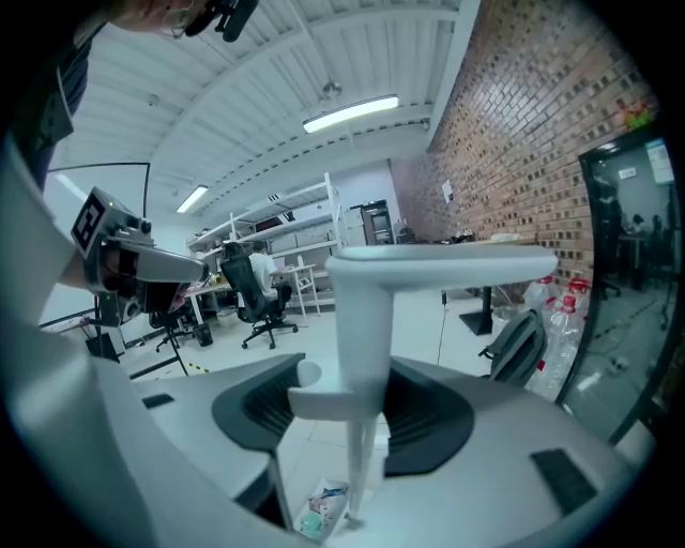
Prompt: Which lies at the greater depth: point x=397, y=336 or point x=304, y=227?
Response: In terms of distance to the camera, between point x=397, y=336 and point x=304, y=227 the larger belongs to point x=304, y=227.

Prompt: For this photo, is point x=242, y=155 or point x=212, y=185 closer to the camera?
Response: Checking point x=242, y=155 against point x=212, y=185, the one with less depth is point x=242, y=155.

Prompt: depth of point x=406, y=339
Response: The camera sees point x=406, y=339 at a depth of 4.3 feet.

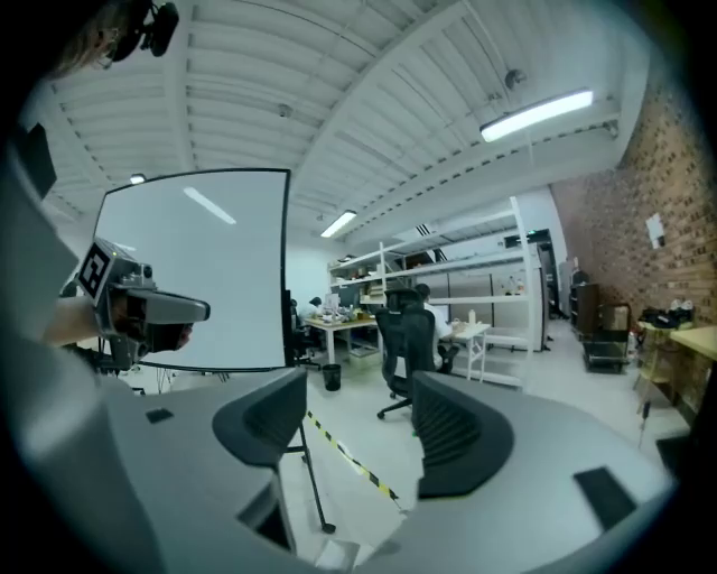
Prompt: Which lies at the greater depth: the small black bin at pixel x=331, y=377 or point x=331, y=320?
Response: In terms of distance to the camera, between the small black bin at pixel x=331, y=377 and point x=331, y=320 the larger belongs to point x=331, y=320.

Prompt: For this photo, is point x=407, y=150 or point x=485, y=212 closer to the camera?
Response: Checking point x=407, y=150 against point x=485, y=212, the one with less depth is point x=407, y=150.

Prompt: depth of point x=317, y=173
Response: The camera sees point x=317, y=173 at a depth of 7.2 feet.

